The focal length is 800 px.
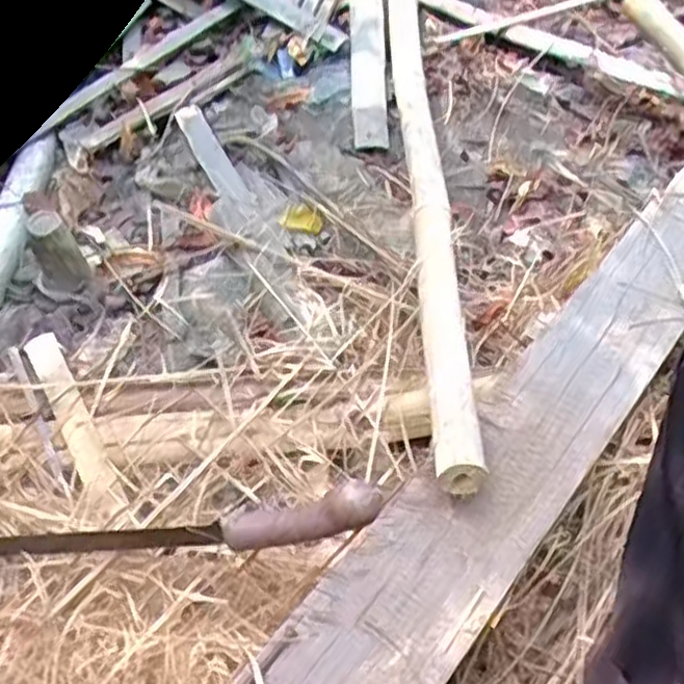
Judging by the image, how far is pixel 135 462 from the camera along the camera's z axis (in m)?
0.759

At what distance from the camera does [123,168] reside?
103.5 centimetres

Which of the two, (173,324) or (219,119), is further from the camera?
(219,119)

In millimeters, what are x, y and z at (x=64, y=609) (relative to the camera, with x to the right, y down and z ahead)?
(-221, 214, 644)

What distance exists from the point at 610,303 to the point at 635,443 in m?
0.129

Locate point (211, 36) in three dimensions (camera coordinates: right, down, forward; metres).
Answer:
(-0.195, -0.455, 1.181)

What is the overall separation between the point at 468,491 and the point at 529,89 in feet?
2.479

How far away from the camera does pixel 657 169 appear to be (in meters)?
0.983

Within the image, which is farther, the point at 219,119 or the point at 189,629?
the point at 219,119

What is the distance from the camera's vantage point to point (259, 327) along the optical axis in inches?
33.68

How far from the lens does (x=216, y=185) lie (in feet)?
3.244

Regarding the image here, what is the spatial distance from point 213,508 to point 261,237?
13.00 inches

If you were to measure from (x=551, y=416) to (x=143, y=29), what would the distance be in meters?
0.931

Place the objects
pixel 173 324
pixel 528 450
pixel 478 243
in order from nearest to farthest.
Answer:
1. pixel 528 450
2. pixel 173 324
3. pixel 478 243

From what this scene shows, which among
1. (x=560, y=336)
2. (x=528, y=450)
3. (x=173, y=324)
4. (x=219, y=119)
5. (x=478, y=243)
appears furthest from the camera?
(x=219, y=119)

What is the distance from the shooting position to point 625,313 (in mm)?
736

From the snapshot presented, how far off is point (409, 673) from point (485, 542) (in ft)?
0.362

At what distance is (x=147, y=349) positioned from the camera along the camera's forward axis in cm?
84.8

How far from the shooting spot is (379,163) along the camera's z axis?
103.7cm

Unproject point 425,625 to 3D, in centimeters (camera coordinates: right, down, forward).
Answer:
(5.6, 19.1, 54.3)

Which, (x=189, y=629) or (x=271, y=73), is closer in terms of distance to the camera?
(x=189, y=629)

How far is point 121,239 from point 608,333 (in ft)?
1.879

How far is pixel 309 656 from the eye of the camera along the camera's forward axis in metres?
0.526
